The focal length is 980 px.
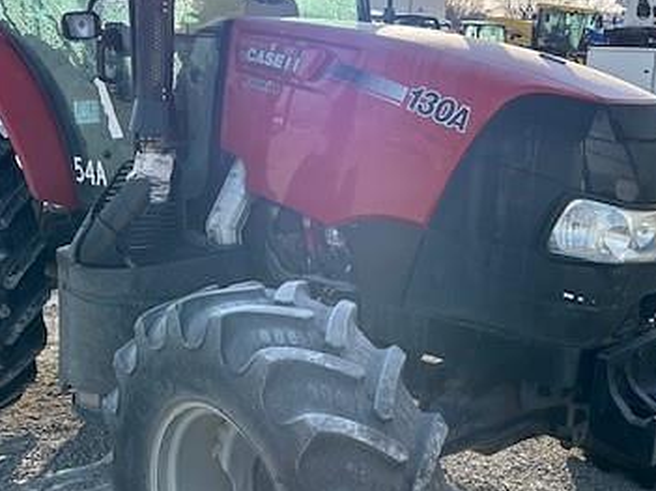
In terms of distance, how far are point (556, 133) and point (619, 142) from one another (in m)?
0.16

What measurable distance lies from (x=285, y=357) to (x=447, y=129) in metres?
0.79

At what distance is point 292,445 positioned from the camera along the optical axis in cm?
207

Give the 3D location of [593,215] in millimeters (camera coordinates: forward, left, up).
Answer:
(2480, -674, 76)

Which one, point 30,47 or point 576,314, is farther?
point 30,47

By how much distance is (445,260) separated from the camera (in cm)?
263

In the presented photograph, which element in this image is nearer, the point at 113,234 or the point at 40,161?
the point at 113,234

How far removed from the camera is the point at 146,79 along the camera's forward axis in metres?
2.97

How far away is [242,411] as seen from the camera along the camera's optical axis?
218 cm

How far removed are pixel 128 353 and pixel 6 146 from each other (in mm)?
1667

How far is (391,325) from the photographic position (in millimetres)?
2806

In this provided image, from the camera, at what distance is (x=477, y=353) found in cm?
281

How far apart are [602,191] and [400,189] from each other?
52 centimetres

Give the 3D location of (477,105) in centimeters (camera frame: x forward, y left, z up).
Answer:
(251, -38, 36)

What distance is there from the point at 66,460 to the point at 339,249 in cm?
156

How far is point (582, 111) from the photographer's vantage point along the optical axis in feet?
8.26

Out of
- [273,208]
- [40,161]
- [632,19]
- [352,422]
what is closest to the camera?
[352,422]

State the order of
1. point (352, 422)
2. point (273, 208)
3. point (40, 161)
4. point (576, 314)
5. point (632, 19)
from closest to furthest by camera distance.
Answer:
1. point (352, 422)
2. point (576, 314)
3. point (273, 208)
4. point (40, 161)
5. point (632, 19)

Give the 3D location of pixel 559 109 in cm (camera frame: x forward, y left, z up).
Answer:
(252, -60, 35)

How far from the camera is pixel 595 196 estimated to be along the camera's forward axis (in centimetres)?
248

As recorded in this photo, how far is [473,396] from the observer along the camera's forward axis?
2.79 metres

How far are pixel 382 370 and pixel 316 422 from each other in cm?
20

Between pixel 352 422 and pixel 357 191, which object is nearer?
pixel 352 422
